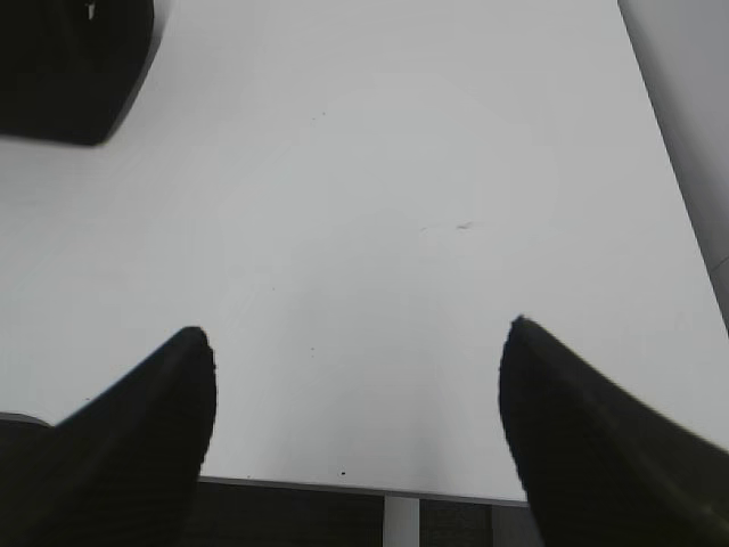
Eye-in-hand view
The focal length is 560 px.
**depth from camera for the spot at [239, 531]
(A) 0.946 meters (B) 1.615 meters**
A

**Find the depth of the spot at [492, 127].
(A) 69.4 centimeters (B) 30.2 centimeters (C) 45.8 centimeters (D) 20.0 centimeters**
C

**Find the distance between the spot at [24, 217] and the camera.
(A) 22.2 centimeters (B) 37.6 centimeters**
B

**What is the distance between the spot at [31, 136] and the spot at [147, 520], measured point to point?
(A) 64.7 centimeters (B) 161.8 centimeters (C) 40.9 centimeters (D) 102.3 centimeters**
C

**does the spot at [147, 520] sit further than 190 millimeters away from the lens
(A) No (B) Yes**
A

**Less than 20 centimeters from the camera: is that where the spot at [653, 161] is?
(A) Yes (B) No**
B

